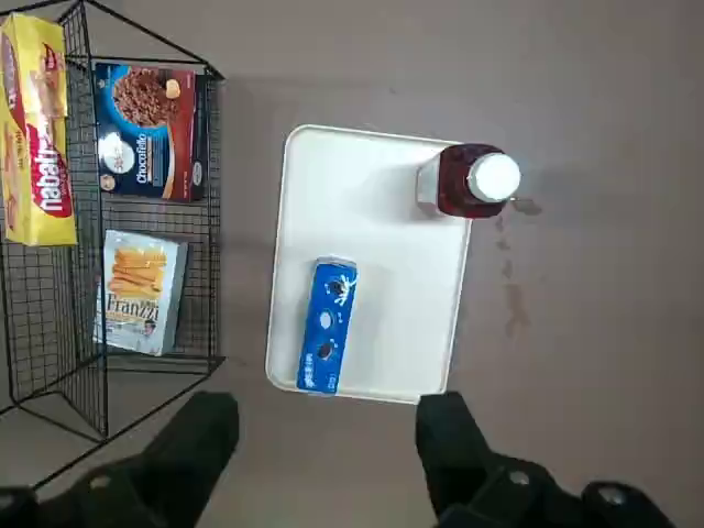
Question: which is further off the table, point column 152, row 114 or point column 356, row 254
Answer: Point column 152, row 114.

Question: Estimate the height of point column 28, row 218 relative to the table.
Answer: 220 millimeters.

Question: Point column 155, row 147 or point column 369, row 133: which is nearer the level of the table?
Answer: Point column 369, row 133.

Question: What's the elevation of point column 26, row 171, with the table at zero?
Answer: 217 millimeters.

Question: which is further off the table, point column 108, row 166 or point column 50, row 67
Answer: Point column 50, row 67.

